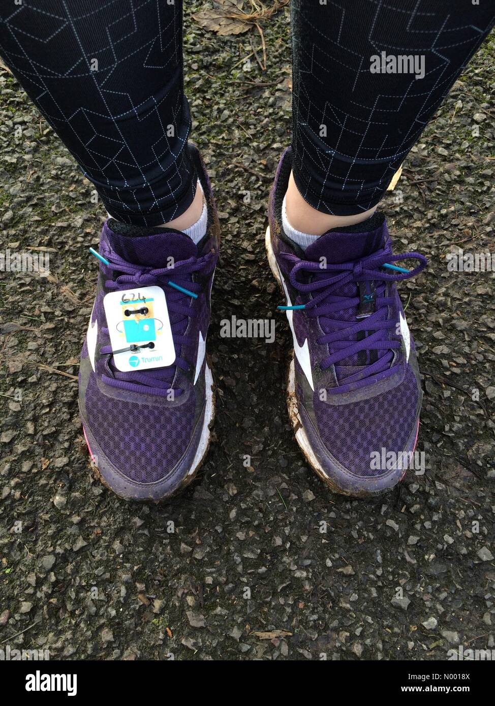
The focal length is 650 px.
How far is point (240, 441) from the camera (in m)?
0.503
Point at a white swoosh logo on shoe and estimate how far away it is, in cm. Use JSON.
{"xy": [297, 347], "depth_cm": 49.6}
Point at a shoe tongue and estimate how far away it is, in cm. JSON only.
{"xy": [339, 255], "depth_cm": 45.2}
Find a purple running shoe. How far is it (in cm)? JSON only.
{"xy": [150, 357], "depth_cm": 46.2}
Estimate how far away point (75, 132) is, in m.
0.355
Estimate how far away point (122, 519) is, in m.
0.475
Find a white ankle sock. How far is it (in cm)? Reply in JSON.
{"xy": [199, 223], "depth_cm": 46.9}
